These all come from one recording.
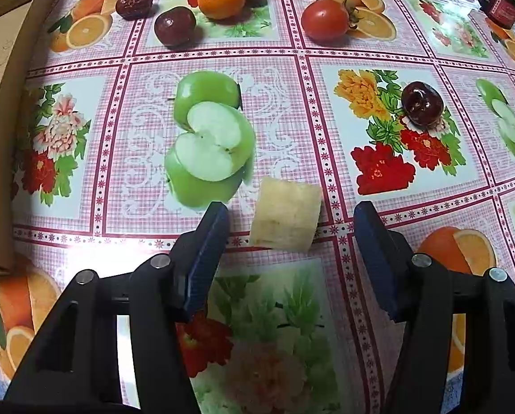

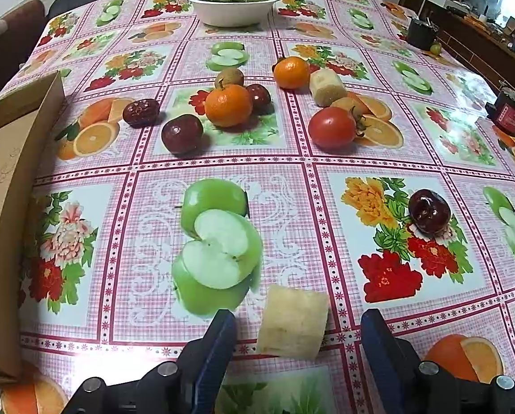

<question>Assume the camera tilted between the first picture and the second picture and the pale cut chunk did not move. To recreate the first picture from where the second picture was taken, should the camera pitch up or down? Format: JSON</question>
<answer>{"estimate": "down"}</answer>
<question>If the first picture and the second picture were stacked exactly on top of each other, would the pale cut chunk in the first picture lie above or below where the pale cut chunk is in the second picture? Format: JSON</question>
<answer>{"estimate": "above"}</answer>
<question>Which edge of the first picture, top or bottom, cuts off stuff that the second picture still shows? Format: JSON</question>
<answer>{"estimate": "top"}</answer>
